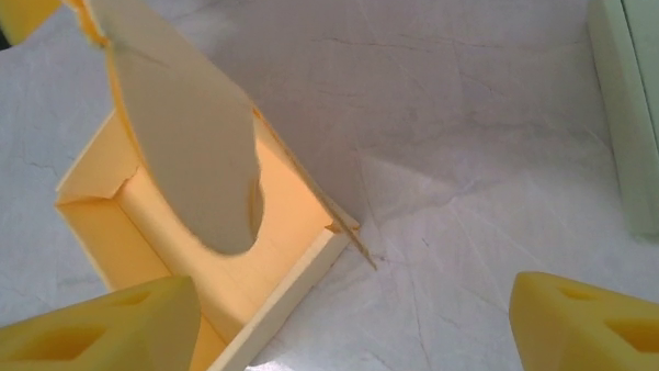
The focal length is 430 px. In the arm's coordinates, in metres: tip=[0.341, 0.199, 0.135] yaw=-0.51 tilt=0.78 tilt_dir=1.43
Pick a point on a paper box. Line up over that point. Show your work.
Paper box: at (135, 204)
Going straight down, the gripper lands at: (439, 269)
Error right in the image ≈ -0.195 m
Error up in the image ≈ 0.038 m
Image right, in the arm's axes = (cos(yaw), sin(yaw)) = (cos(-0.51), sin(-0.51)) = (0.873, -0.488)
Image up, in the arm's axes = (-sin(yaw), cos(yaw)) = (0.488, 0.873)
Move = error right × image right + error up × image up = -0.195 × (0.873, -0.488) + 0.038 × (0.488, 0.873) = (-0.152, 0.128) m
New position = tip + move = (0.341, 0.199) + (-0.152, 0.128) = (0.189, 0.327) m
Distance to move = √((-0.152)² + 0.128²) = 0.199 m
Lined up to begin with (within 0.02 m)? 0.199 ≥ 0.02, so no
